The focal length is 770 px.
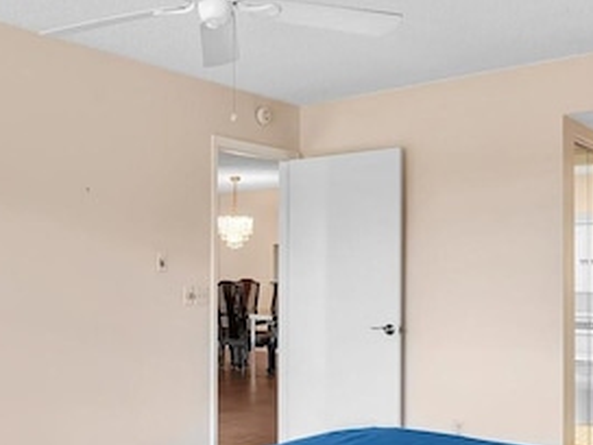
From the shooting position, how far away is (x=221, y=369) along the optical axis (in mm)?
9229

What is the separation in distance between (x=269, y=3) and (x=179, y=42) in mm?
1438

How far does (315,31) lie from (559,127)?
1560mm

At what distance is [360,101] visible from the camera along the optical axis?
206 inches

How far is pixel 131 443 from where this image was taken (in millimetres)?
4069

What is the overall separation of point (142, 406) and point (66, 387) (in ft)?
1.89

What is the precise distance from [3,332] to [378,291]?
237 cm

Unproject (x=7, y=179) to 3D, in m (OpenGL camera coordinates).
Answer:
(-1.37, 0.21, -3.50)

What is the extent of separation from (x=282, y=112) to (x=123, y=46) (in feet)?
5.20

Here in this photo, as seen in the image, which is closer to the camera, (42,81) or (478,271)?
(42,81)

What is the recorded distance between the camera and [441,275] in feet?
15.9

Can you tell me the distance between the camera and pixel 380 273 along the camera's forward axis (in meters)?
4.87

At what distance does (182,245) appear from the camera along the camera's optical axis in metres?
4.48

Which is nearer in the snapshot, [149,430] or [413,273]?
[149,430]

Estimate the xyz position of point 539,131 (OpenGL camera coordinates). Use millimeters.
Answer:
(1301, 474, -4596)

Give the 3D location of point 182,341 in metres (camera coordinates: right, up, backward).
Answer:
(-0.68, -0.71, -4.44)

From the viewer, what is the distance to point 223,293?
9.01 metres

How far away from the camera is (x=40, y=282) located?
361 centimetres

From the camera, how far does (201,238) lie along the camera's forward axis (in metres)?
4.64

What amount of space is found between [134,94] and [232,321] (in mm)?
5091

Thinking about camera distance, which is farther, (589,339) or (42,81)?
(589,339)
